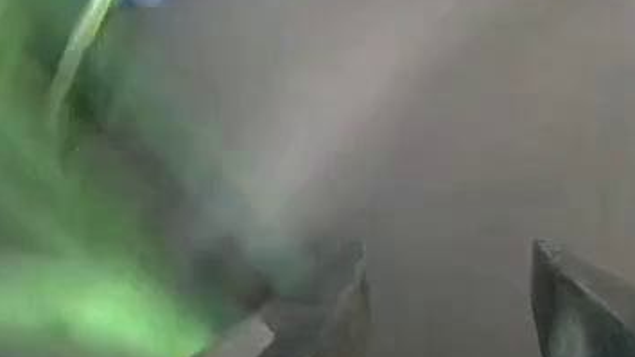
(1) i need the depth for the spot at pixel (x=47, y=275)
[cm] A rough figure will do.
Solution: I'd say 17 centimeters.
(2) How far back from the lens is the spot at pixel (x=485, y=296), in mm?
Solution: About 219 millimeters.
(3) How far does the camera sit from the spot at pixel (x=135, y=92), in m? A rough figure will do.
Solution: It's roughly 0.19 meters from the lens.
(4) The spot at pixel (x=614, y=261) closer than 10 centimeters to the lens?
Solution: no
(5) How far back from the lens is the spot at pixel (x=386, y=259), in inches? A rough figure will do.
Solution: I'd estimate 8 inches.
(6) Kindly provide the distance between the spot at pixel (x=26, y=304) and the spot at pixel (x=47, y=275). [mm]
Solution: I get 9 millimeters.
